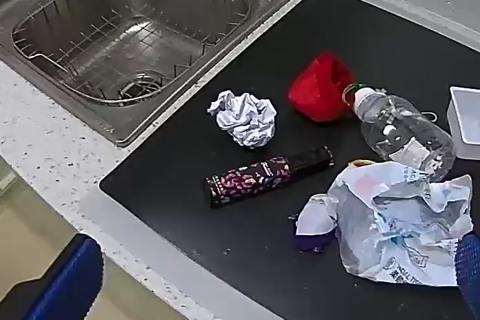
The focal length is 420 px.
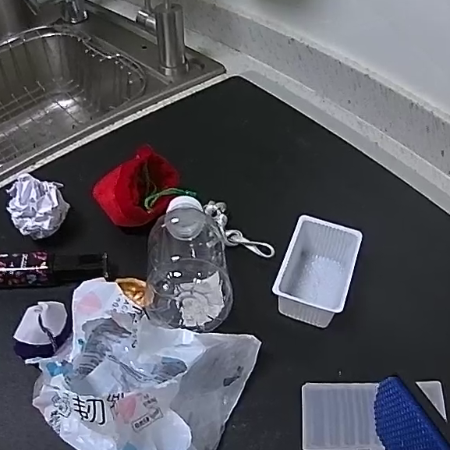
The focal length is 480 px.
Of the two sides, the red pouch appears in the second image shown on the left.
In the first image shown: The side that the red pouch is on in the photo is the right.
